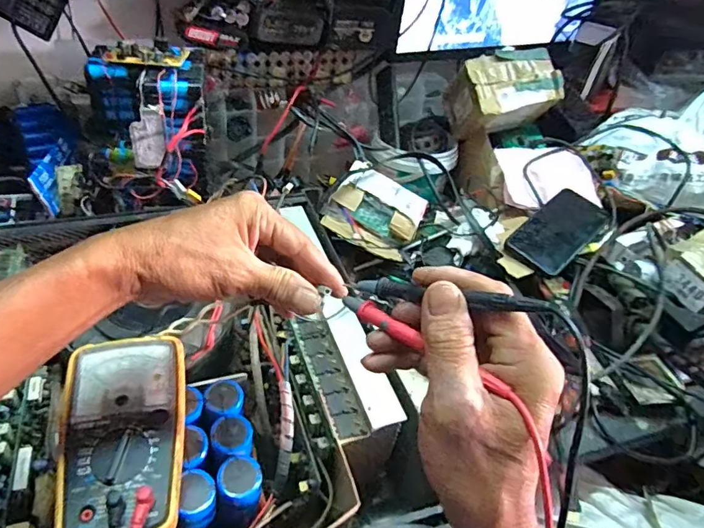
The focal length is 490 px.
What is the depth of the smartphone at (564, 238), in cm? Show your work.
Edges: (523, 264), (591, 202)
Actual span parallel to the image plane ≈ 12.9 cm
Span in the image = √((591 - 523)² + (264 - 202)²) = 92 px
Depth = focal length × actual span / span in the image = 490 × 12.9 / 92 = 68.7 cm
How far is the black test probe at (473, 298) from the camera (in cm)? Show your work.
Edges: (356, 286), (559, 308)
Actual span parallel to the image plane ≈ 11.8 cm
Span in the image = √((559 - 356)² + (308 - 286)²) = 204 px
Depth = focal length × actual span / span in the image = 490 × 11.8 / 204 = 28.3 cm
